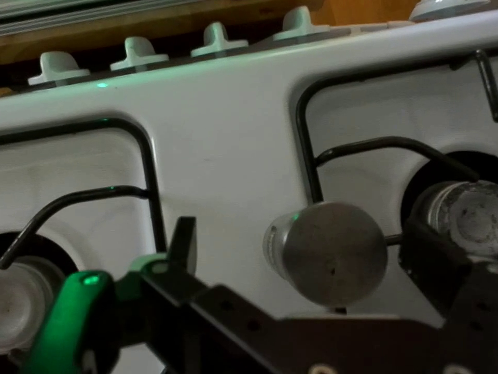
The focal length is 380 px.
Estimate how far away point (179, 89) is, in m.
0.266
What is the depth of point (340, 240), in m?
0.155
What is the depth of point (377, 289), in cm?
26.5
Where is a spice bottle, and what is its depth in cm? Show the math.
Pixel: (333, 254)
Edges: (295, 288), (364, 211)
Apparent size = √((364 - 295)² + (288 - 211)²) = 103 px
True size ≈ 4.3 cm
Depth = focal length · true size / apparent size = 380 · 4.3 / 103 = 15.9 cm
